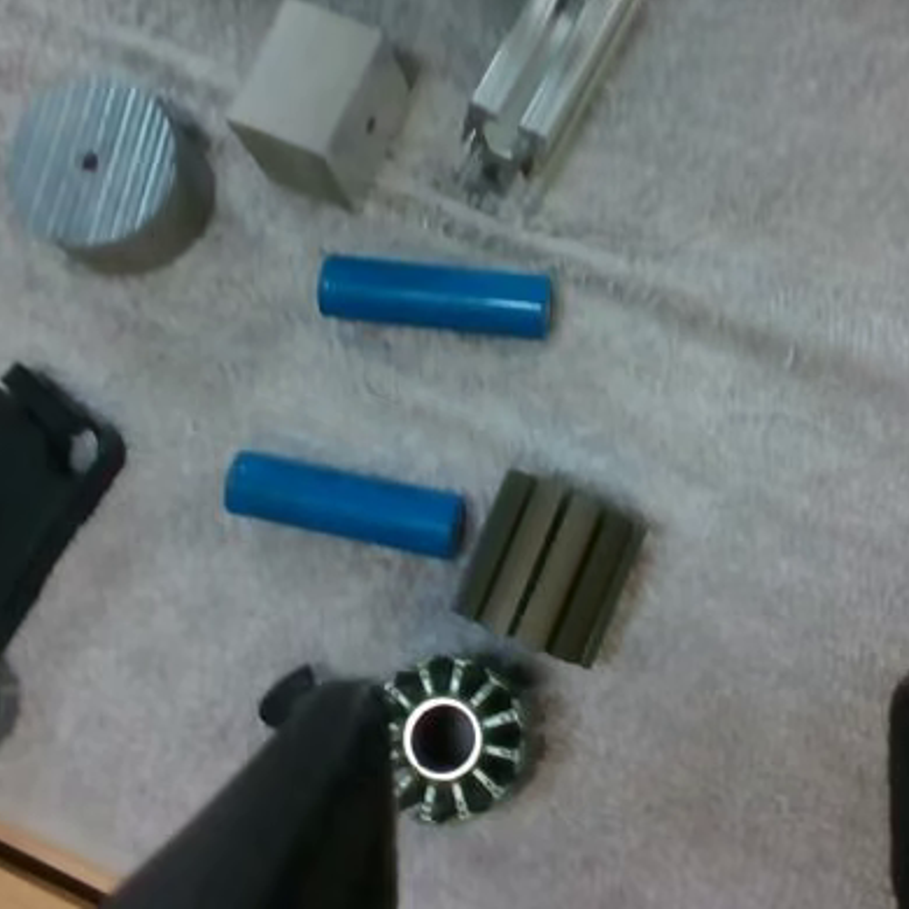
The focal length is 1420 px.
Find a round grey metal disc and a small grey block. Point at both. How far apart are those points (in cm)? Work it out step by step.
Round grey metal disc: at (108, 168), depth ~ 39.4 cm
Small grey block: at (325, 94), depth ~ 37.9 cm
Offset in the image plane ~ 6.5 cm
Depth offset = 39.4 - 37.9 = 1.5 cm
Straight-line distance = sqrt(offset in the image plane**2 + depth offset**2) = sqrt(6.5**2 + 1.5**2) = 6.7 cm
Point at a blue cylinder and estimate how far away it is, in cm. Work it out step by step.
Pixel: (283, 490)
Edge pixels: (228, 480), (461, 528)
Size in the image = sqrt((461 - 228)**2 + (528 - 480)**2) = 238 px
Actual size ~ 6.6 cm
Depth = focal length * actual size / size in the image = 1420 * 6.6 / 238 = 39.4 cm
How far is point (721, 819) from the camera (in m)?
0.372
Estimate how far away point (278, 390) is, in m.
0.406
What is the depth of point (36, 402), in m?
0.400
